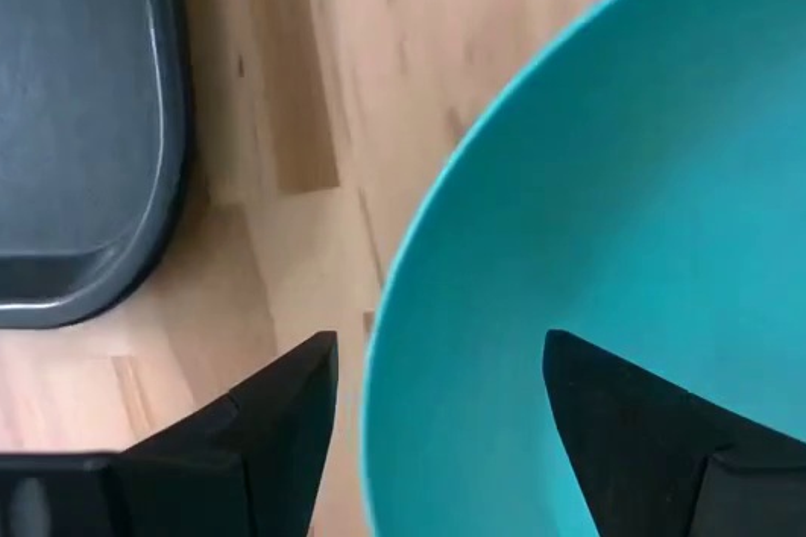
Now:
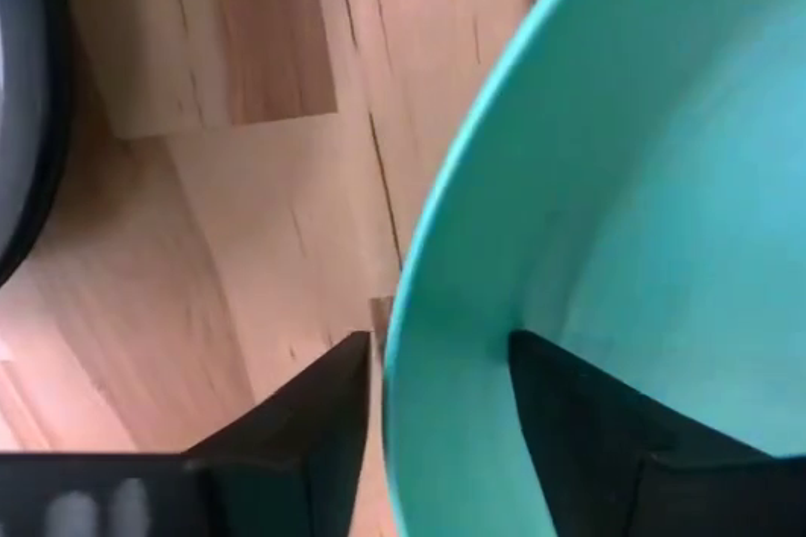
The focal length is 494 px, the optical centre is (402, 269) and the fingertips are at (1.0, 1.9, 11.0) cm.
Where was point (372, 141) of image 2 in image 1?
[360, 207]
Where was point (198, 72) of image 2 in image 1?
[262, 165]
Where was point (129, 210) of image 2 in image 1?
[218, 257]
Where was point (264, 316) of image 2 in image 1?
[295, 327]
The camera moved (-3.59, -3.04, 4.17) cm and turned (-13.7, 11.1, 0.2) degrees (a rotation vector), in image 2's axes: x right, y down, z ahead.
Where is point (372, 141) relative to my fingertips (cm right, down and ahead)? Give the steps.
Same point in image 1: (360, 207)
Lens distortion: small
With the camera's turn undone = (360, 207) rotated by (13.7, -11.1, -0.2) degrees = (254, 76)
Shift in x = 254 - 372 = -118 px
Pixels from centre = 254 - 402 = -148 px
Depth = (focal length * move right - pixels from centre * move ahead) / shift = (494 * (-3.59) - (-148) * 4.17) / (-118) = (-1773.46 - (-617.16)) / (-118) = -1156.3 / (-118) = 9.8 cm
Right of the camera = (x - centre x) * depth / focal length = (372 - 402) * 9.8 / 494 = -0.6 cm
Down from the camera = (y - centre y) * depth / focal length = (141 - 269) * 9.8 / 494 = -2.5 cm
From the fingertips = (right, down, depth) - fingertips = (-0.6, -2.5, 9.8) - (1.0, 1.9, 11.0) = (-1.6, -4.4, -1.2) cm
Between the fingers? no
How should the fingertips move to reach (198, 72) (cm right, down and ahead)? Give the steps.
Same point in image 1: (262, 165)
Lens distortion: small
With the camera's turn undone = (262, 165) rotated by (13.7, -11.1, -0.2) degrees = (132, 18)
Shift in x = 132 - 198 = -66 px
Pixels from centre = 132 - 402 = -270 px
Depth = (focal length * move right - pixels from centre * move ahead) / shift = (494 * (-3.59) - (-270) * 4.17) / (-66) = (-1773.46 - (-1125.9)) / (-66) = -647.56 / (-66) = 9.8 cm
Right of the camera = (x - centre x) * depth / focal length = (198 - 402) * 9.8 / 494 = -4.0 cm
Down from the camera = (y - centre y) * depth / focal length = (72 - 269) * 9.8 / 494 = -3.9 cm
From the fingertips = (right, down, depth) - fingertips = (-4.0, -3.9, 9.8) - (1.0, 1.9, 11.0) = (-5.0, -5.8, -1.2) cm
Between the fingers? no
